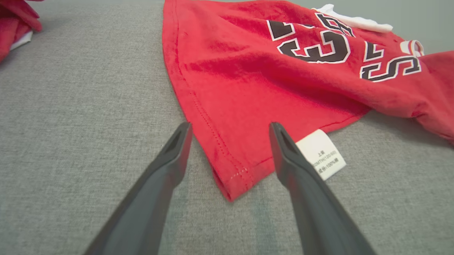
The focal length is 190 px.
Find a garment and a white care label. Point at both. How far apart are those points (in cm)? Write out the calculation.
Garment: pixel (269, 62), depth: about 17.4 cm
White care label: pixel (316, 147), depth: about 13.3 cm
Difference in the image plane: about 7.4 cm
Depth difference = 17.4 - 13.3 = 4.1 cm
Distance = sqrt(difference in the image plane^2 + depth difference^2) = sqrt(7.4^2 + 4.1^2) = 8.5 cm
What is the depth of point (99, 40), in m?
0.20
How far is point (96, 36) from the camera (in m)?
0.20
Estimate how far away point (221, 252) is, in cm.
10.0
